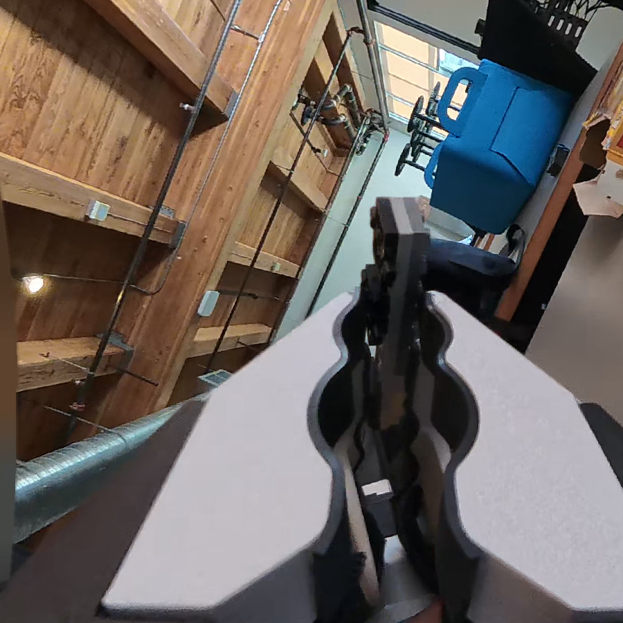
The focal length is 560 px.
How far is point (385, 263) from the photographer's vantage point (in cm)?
13.1

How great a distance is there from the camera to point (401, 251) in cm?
12.7

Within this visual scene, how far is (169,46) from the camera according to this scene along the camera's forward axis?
4033 mm

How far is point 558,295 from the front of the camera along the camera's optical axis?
565mm

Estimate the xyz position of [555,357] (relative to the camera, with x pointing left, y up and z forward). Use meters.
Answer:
(-0.223, -0.043, 0.475)

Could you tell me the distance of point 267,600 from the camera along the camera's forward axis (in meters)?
0.066

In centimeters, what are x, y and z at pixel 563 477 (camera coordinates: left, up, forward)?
(-3.7, -2.4, 7.5)

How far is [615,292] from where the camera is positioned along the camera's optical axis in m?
0.387

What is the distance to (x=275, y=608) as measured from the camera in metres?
0.067

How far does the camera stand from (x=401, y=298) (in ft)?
0.442

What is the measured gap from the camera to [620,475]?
75 millimetres
